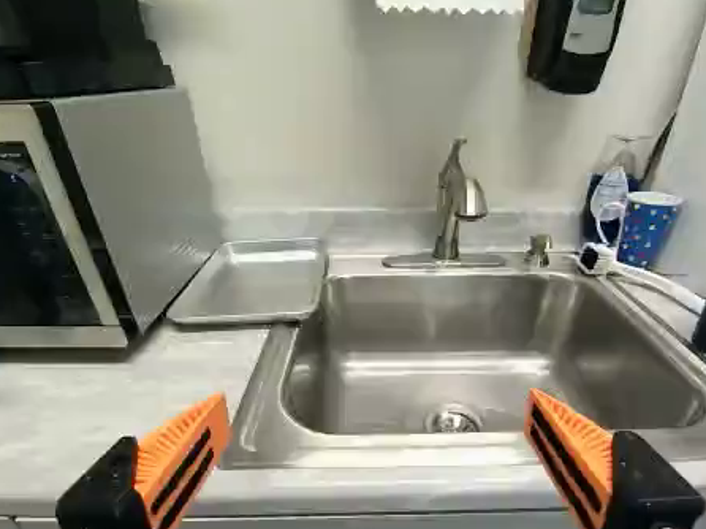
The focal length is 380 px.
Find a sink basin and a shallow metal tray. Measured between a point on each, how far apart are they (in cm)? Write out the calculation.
Sink basin: at (485, 349), depth ~ 80.8 cm
Shallow metal tray: at (255, 282), depth ~ 70.9 cm
Gap in the image plane ~ 47.9 cm
Depth gap = 80.8 - 70.9 = 9.9 cm
Straight-line distance = sqrt(gap in the image plane**2 + depth gap**2) = sqrt(47.9**2 + 9.9**2) = 48.9 cm
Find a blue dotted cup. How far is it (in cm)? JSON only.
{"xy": [648, 228], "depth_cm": 68.7}
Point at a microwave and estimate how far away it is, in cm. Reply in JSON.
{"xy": [3, 219], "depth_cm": 41.1}
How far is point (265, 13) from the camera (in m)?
0.655
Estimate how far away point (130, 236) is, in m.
0.504
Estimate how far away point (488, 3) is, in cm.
50.3
